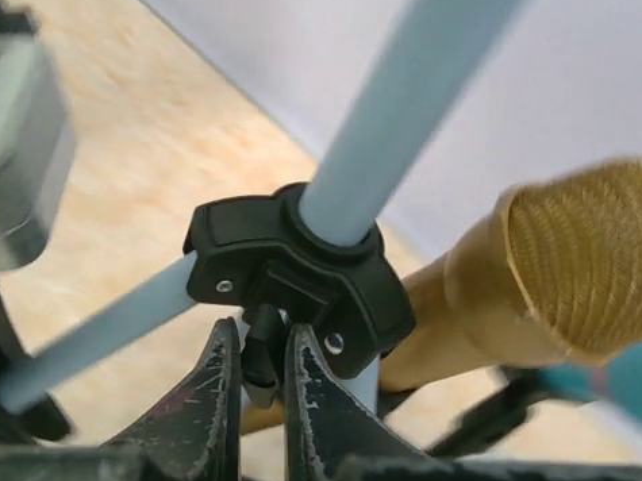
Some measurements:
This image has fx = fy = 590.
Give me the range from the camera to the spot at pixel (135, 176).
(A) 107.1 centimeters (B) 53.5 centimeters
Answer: (B)
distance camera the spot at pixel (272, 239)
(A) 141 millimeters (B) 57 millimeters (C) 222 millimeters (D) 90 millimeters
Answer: (A)
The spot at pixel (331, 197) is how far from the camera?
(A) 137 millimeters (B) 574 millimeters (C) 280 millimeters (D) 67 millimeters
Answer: (A)
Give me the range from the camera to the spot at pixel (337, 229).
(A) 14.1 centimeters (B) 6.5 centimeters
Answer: (A)
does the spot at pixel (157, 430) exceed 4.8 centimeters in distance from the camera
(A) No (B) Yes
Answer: (B)
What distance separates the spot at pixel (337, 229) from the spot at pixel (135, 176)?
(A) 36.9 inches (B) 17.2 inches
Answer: (B)
